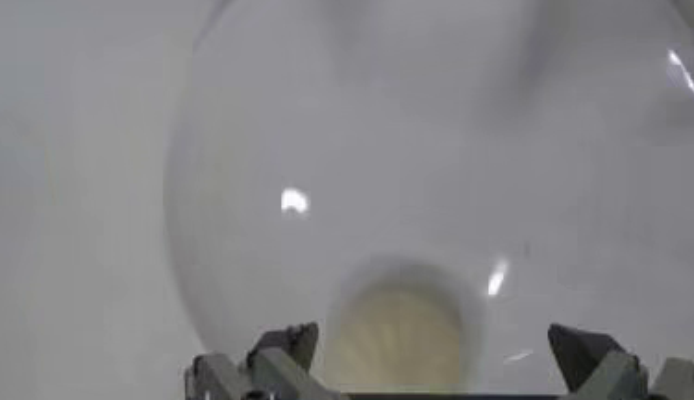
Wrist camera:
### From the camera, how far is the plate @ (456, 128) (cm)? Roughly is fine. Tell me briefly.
Somewhere near 34 cm.

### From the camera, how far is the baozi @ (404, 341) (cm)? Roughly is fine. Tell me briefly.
Somewhere near 37 cm.

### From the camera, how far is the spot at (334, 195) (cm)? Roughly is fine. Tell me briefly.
Somewhere near 36 cm.

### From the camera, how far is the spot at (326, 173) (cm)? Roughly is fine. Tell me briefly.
Somewhere near 36 cm.

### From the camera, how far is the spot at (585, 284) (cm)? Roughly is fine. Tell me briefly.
Somewhere near 35 cm.

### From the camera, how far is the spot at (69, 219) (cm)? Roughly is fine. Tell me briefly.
Somewhere near 38 cm.

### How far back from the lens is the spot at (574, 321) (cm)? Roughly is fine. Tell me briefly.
I'd estimate 35 cm.

